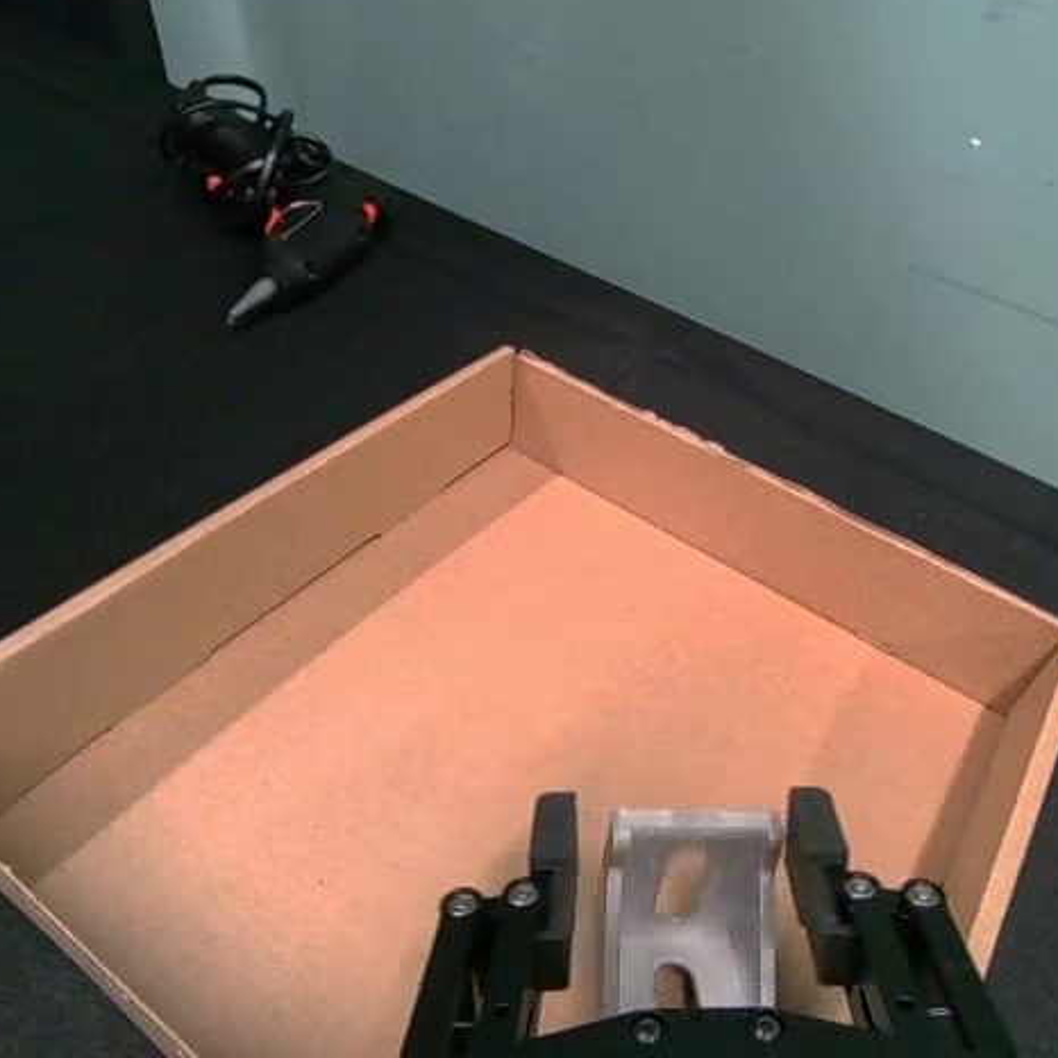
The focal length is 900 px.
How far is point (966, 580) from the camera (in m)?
0.25
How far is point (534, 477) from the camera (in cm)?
31.4
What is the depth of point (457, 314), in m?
0.39
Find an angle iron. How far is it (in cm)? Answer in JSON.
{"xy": [686, 925], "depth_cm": 19.4}
